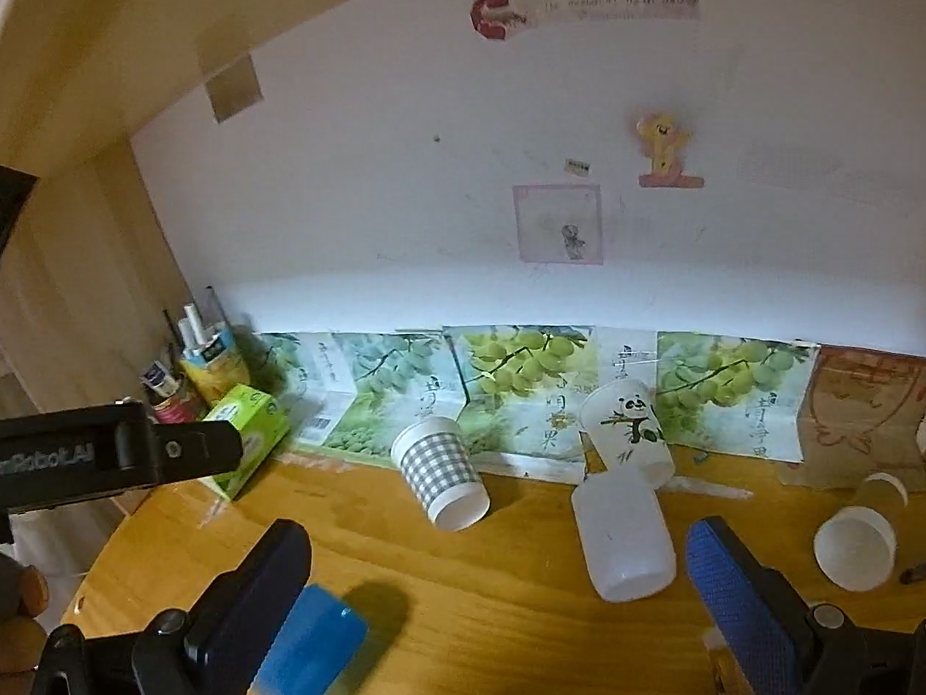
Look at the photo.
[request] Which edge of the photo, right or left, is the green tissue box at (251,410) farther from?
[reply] right
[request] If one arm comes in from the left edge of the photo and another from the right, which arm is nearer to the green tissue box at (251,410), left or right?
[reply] left
